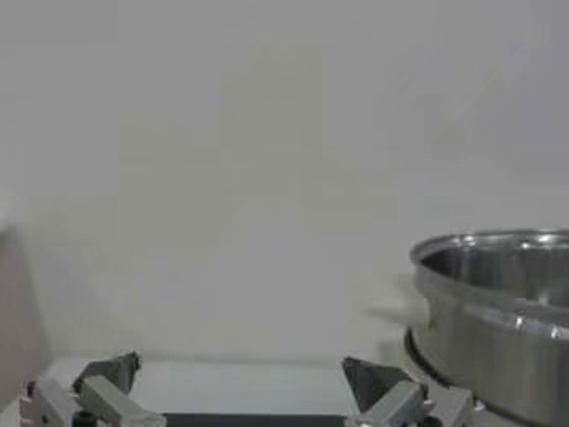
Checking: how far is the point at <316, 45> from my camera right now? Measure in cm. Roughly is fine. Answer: 66 cm
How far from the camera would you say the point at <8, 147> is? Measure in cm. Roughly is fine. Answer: 68 cm
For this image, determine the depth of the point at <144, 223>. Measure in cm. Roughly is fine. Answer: 69 cm
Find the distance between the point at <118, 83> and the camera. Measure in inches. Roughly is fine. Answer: 26 in
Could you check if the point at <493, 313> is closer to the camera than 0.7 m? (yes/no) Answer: yes
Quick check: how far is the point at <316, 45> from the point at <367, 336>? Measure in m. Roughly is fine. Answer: 0.38 m
